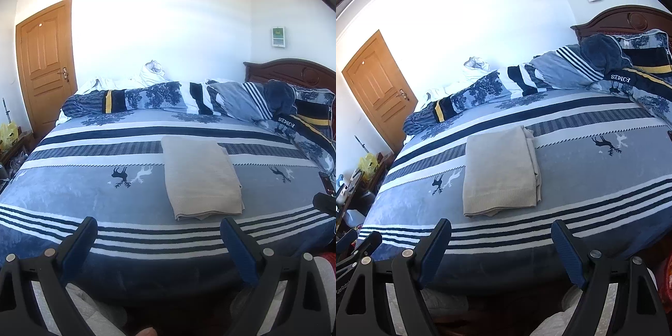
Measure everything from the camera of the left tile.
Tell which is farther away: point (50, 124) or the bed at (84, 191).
point (50, 124)
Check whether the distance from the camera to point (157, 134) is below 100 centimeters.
Yes
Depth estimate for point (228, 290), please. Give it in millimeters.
Approximately 281 millimeters.
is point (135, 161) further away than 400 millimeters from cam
Yes
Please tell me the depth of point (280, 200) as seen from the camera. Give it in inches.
The camera is 16.9 inches from point (280, 200).
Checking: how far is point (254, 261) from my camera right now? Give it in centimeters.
Estimated at 6.2 centimeters.
